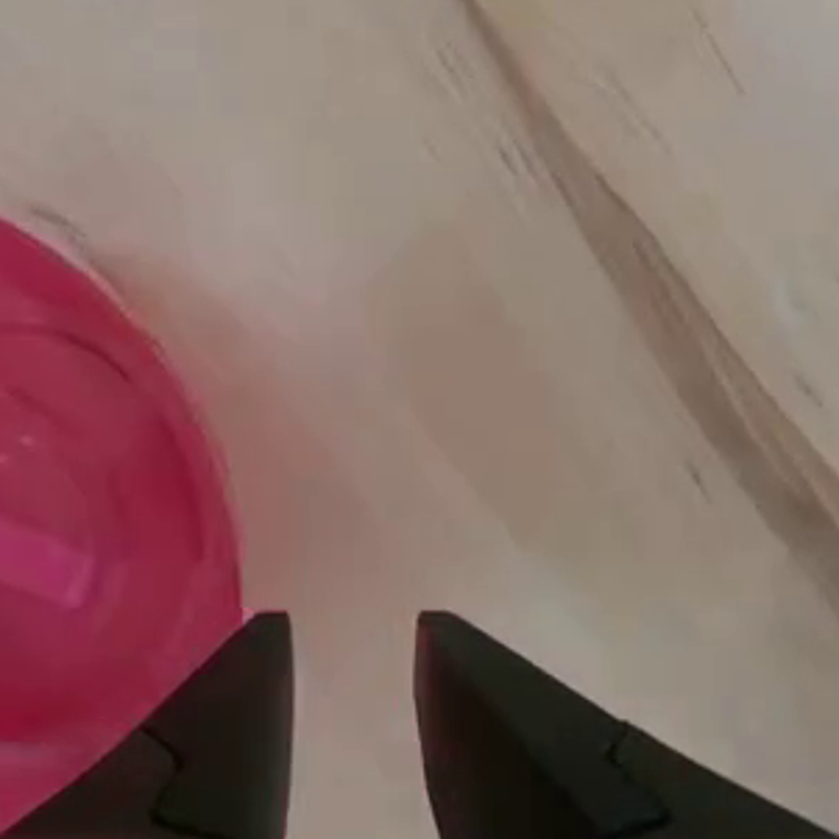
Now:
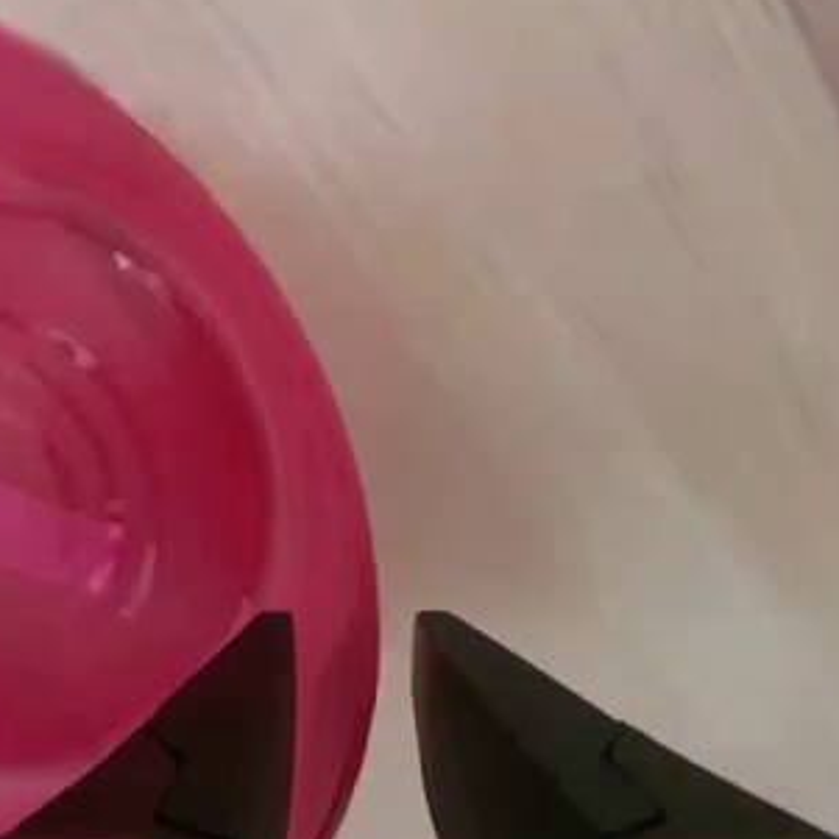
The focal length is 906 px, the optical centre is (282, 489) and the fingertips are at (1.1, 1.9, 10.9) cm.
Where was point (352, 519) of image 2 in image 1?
[229, 548]
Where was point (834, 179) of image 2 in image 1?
[602, 315]
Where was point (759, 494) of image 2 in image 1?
[561, 539]
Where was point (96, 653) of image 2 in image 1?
[76, 647]
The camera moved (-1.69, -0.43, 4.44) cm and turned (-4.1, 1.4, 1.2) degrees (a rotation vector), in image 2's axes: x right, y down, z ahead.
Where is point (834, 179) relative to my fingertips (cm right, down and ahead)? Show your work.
In image 1: (602, 315)
Lens distortion: small
Without the rotation = (602, 315) rotated by (4.1, -1.4, -1.2) degrees = (578, 242)
Disparity in x = 578 - 834 = -256 px
Pixels from centre = 578 - 282 = 296 px
Depth = (focal length * move right - pixels from centre * move ahead) / disparity = (906 * (-1.69) - 296 * 4.44) / (-256) = (-1531.14 - 1314.24) / (-256) = -2845.38 / (-256) = 11.1 cm
Right of the camera = (x - centre x) * depth / focal length = (834 - 282) * 11.1 / 906 = 6.8 cm
Down from the camera = (y - centre y) * depth / focal length = (179 - 489) * 11.1 / 906 = -3.8 cm
From the fingertips = (right, down, depth) - fingertips = (6.8, -3.8, 11.1) - (1.1, 1.9, 10.9) = (5.7, -5.7, 0.2) cm
If I closed now, would that point be between the fingertips? no
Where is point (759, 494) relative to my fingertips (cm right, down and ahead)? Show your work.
In image 1: (561, 539)
Lens distortion: small
Without the rotation = (561, 539) rotated by (4.1, -1.4, -1.2) degrees = (537, 468)
Disparity in x = 537 - 759 = -222 px
Pixels from centre = 537 - 282 = 255 px
Depth = (focal length * move right - pixels from centre * move ahead) / disparity = (906 * (-1.69) - 255 * 4.44) / (-222) = (-1531.14 - 1132.2) / (-222) = -2663.34 / (-222) = 12.0 cm
Right of the camera = (x - centre x) * depth / focal length = (759 - 282) * 12.0 / 906 = 6.3 cm
Down from the camera = (y - centre y) * depth / focal length = (494 - 489) * 12.0 / 906 = 0.1 cm
From the fingertips = (right, down, depth) - fingertips = (6.3, 0.1, 12.0) - (1.1, 1.9, 10.9) = (5.2, -1.8, 1.1) cm
If I closed now, would that point be between the fingertips? no
